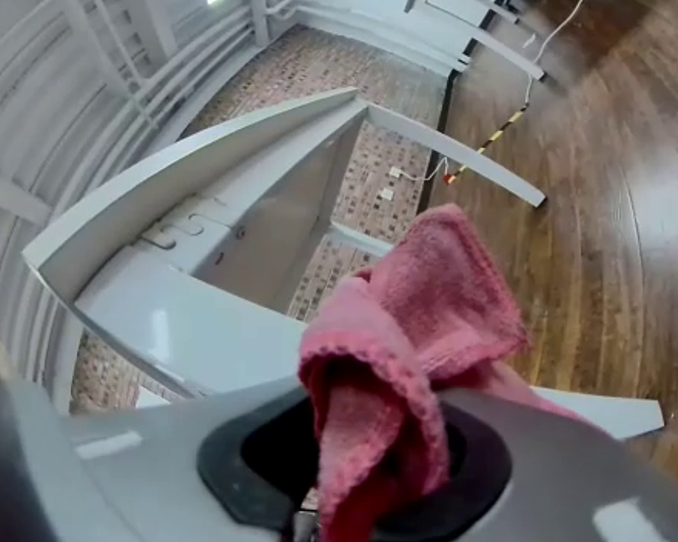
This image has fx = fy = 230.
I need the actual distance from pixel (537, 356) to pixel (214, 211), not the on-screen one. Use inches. 30 inches
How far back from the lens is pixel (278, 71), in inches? 82 inches
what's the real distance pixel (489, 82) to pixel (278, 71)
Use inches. 86 inches
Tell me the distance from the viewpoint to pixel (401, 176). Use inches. 77 inches
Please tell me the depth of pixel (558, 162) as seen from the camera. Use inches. 22 inches
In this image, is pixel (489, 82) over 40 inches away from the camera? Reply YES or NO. YES
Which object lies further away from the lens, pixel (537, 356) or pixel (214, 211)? pixel (537, 356)
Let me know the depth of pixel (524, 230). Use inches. 27 inches
